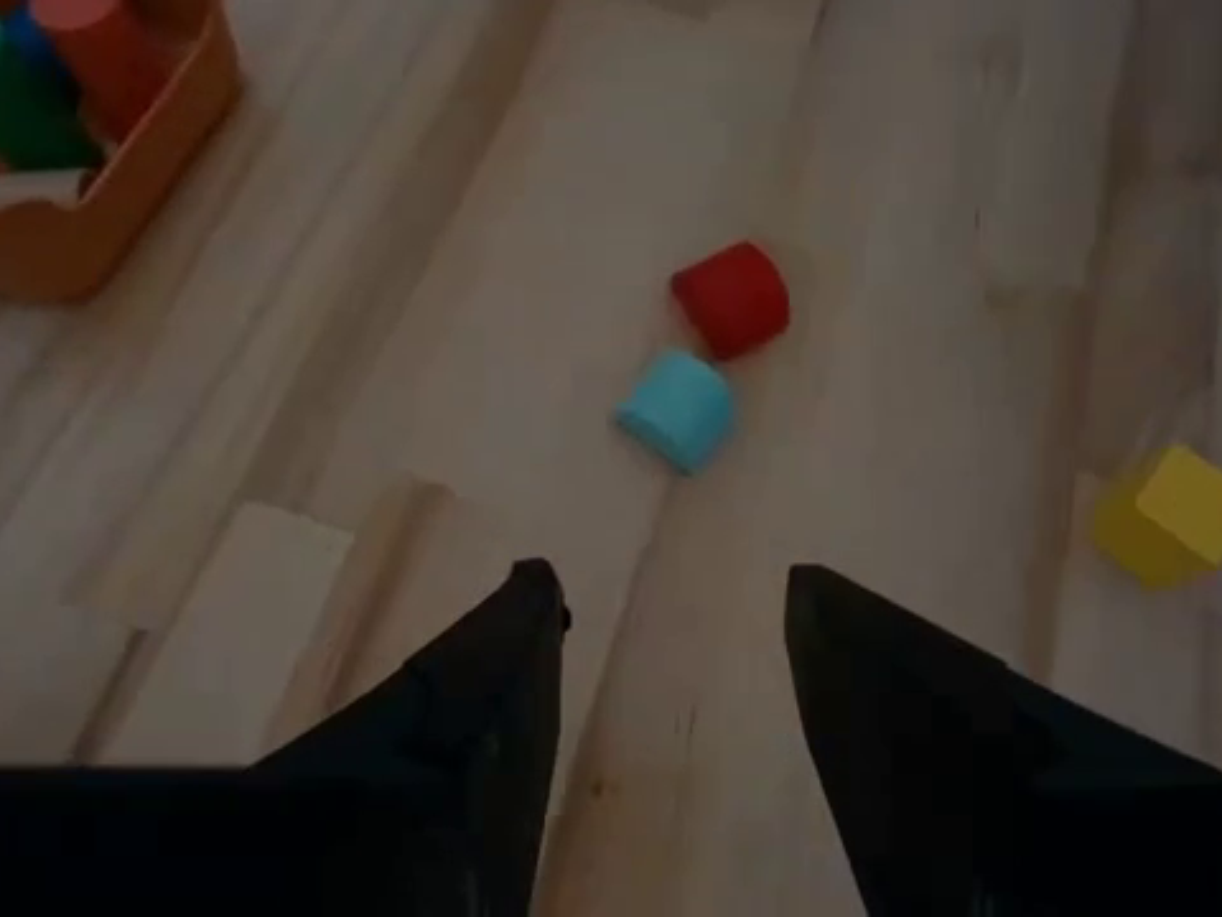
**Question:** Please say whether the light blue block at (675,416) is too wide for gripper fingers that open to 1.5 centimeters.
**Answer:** Yes.

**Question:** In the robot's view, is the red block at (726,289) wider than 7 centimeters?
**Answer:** No.

